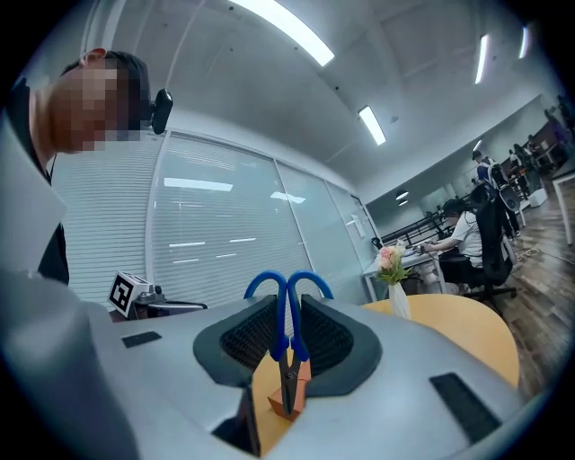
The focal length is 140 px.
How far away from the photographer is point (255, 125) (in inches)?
64.38

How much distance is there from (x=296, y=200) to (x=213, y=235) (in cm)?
94.1

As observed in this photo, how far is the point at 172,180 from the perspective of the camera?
0.69 metres

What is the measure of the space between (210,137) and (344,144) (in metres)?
3.27

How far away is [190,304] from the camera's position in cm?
19.6

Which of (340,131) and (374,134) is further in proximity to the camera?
(340,131)

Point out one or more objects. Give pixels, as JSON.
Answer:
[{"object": "scissors", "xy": [287, 333]}]

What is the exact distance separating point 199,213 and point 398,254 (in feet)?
3.37

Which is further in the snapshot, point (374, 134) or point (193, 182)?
point (374, 134)

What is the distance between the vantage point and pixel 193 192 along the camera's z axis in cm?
76.6

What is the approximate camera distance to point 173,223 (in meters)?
0.62

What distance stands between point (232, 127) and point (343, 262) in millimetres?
2074

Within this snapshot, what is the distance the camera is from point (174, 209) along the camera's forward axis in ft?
2.13

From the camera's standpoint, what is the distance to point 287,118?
2.11 m

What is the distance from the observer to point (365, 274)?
5.471 ft

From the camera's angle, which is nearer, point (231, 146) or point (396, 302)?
point (396, 302)

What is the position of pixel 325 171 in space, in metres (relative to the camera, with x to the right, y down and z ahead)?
(0.745, -1.152, 2.541)

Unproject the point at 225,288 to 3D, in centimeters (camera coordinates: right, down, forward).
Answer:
(-34.8, 33.1, 67.2)
